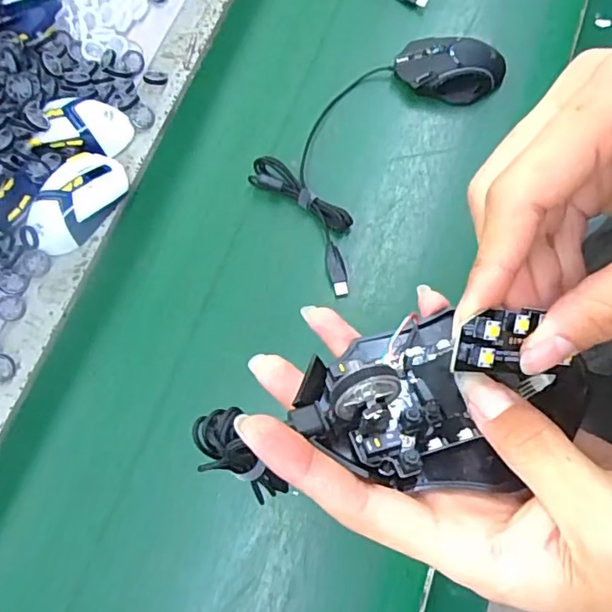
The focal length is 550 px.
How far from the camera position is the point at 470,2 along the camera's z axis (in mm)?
649

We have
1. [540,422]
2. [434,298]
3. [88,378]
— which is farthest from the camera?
[88,378]

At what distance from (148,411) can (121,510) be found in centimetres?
8.9

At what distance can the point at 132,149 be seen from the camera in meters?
0.599

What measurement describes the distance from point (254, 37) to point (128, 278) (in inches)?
12.77

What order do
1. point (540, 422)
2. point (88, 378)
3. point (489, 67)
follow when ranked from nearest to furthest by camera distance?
point (540, 422)
point (88, 378)
point (489, 67)

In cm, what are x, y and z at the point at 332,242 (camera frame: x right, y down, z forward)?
(2.7, -6.3, 55.4)

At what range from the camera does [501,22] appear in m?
0.639

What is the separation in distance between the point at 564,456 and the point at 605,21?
0.658 meters

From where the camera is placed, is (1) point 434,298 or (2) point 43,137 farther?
(2) point 43,137

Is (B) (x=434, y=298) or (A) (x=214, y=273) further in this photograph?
(A) (x=214, y=273)

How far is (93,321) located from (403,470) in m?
0.430

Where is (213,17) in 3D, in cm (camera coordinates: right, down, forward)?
(-10.9, -34.0, 65.1)

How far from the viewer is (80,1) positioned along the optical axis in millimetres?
641

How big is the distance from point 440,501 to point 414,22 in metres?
0.616

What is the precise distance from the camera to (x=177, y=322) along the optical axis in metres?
0.558

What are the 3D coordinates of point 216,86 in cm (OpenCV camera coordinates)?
(-10.1, -24.7, 62.1)

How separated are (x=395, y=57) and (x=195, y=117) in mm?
235

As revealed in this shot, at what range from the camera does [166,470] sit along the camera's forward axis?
1.654ft

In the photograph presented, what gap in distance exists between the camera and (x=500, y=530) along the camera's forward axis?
174 millimetres

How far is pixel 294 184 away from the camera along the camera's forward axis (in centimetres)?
56.8

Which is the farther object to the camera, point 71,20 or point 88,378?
point 71,20

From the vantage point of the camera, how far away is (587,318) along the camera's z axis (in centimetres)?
17.1
